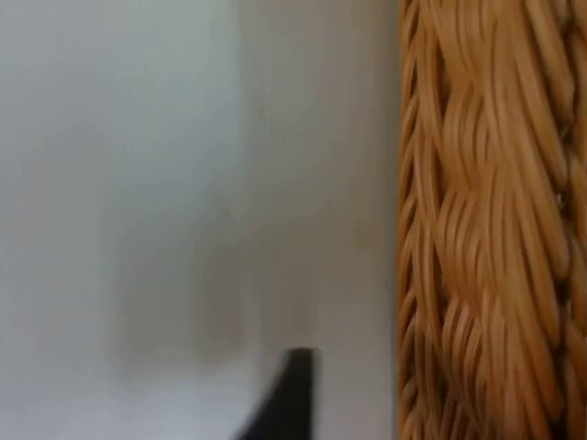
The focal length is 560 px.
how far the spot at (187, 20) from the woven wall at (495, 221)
Around 8.3 centimetres.
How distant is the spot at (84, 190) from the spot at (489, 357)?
Around 9.1 centimetres.
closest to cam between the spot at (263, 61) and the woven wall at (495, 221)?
The woven wall at (495, 221).
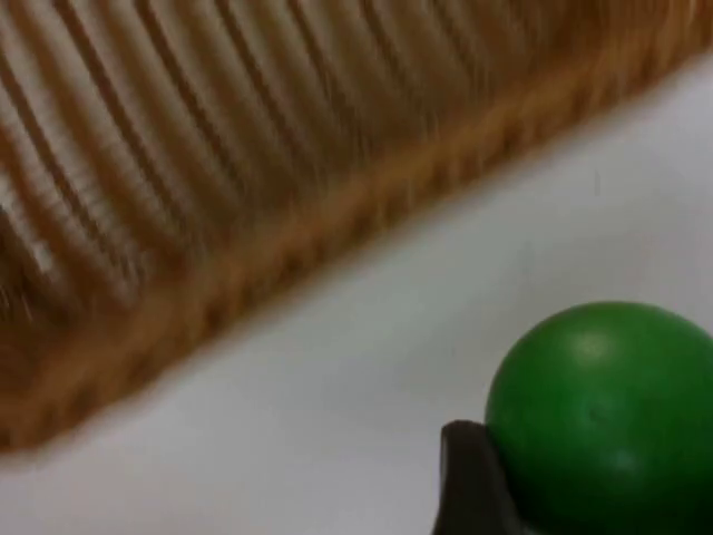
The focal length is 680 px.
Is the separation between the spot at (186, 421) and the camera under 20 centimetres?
No.
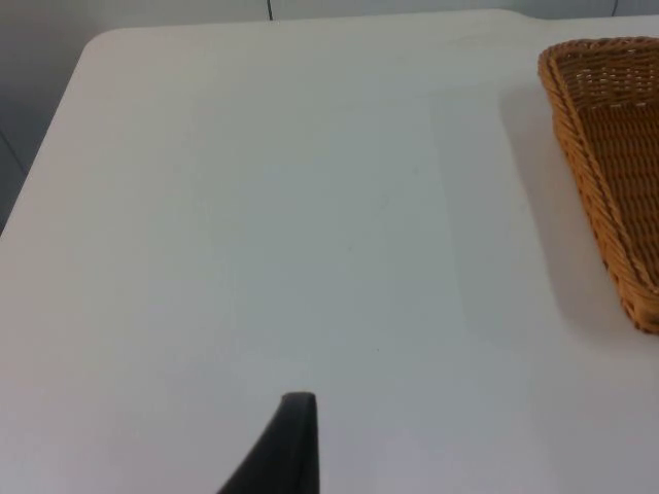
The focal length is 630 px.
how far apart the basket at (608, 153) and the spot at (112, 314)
Around 44.3 centimetres.
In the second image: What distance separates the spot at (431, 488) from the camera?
Around 35.0 centimetres.
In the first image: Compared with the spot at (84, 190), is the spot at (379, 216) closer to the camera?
No.
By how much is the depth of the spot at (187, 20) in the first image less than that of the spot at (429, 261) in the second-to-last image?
24.5 centimetres.
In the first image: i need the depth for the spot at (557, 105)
Around 9.6 centimetres.
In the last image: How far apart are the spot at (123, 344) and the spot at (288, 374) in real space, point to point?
Around 12.7 centimetres.
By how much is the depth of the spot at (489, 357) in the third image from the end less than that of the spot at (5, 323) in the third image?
38.0 centimetres.
